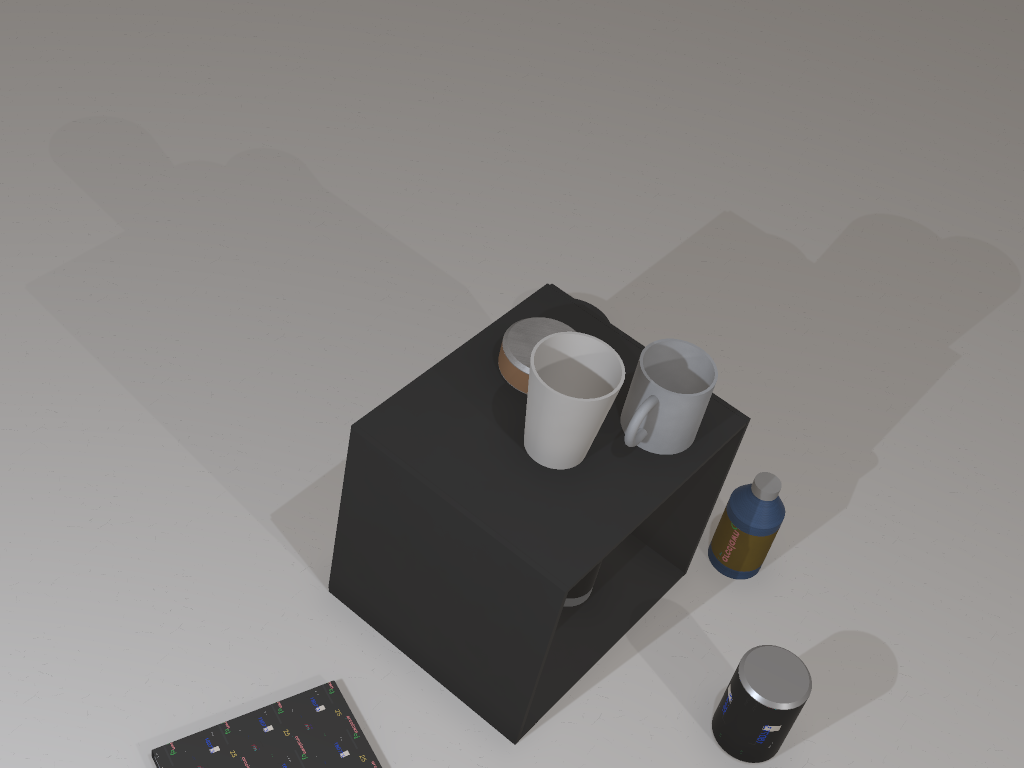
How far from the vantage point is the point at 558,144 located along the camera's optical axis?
2223 mm

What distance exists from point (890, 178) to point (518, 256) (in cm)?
63.4

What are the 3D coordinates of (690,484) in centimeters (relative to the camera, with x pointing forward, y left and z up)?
(163.0, -18.9, -10.6)

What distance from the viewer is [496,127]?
7.303ft

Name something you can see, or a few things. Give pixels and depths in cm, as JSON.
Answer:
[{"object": "bottle", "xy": [747, 528], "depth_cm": 166.2}, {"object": "cup", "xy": [561, 416], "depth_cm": 137.9}]

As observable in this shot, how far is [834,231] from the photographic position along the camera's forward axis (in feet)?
7.192

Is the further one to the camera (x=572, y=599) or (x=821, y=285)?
(x=821, y=285)

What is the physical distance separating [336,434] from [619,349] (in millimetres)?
382

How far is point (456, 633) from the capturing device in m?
1.496

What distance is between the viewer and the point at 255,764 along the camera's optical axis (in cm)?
145.2

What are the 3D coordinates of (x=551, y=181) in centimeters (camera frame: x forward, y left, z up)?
(216.1, -5.5, 28.4)

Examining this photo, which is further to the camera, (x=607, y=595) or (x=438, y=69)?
(x=438, y=69)

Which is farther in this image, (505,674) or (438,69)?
(438,69)

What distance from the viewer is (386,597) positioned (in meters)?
1.548

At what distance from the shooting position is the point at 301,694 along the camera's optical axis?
1512 mm

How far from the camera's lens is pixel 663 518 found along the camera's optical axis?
168.6 centimetres

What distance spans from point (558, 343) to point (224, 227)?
717 mm

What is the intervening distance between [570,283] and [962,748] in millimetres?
764
